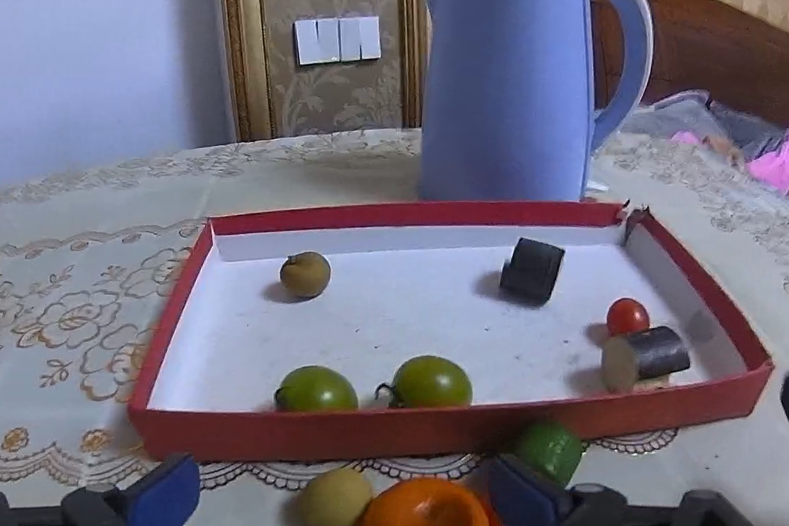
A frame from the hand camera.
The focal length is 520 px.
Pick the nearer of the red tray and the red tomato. the red tray
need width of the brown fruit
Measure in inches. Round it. 1 inch
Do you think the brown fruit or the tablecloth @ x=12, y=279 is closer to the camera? the brown fruit
